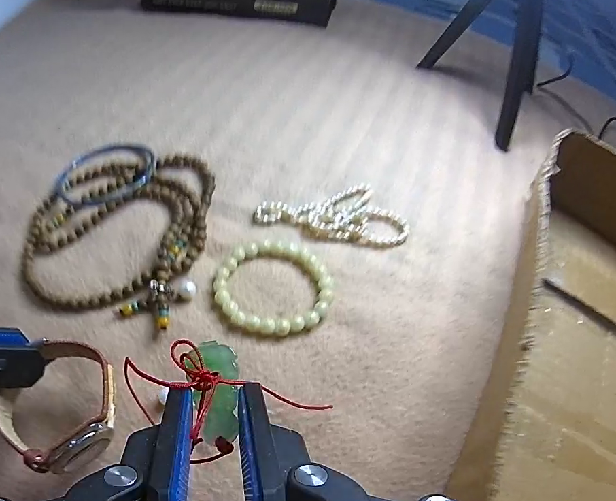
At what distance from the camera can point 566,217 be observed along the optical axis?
0.879 ft

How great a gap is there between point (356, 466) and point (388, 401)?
1.40 inches

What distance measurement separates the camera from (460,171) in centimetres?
29.5

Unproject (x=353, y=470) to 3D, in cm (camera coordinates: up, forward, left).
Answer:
(-9.8, 17.1, -2.5)

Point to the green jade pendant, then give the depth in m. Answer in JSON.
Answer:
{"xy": [220, 397], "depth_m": 0.113}

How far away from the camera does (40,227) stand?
0.231 meters

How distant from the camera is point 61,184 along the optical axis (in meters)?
0.257

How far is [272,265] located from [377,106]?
0.180 m

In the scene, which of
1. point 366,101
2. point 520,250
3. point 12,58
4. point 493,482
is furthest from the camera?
point 12,58

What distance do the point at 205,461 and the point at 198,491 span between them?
15mm

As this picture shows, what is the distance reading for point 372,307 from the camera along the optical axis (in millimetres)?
221

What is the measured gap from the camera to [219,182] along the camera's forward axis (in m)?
0.266

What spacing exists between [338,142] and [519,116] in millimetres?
202

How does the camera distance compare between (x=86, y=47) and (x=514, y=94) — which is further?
(x=86, y=47)

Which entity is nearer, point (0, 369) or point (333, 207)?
point (0, 369)

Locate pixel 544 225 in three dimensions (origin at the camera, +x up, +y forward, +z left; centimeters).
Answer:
(1.4, 18.1, -11.7)

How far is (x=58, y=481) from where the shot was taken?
0.149 metres

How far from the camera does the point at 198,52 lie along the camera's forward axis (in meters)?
0.369
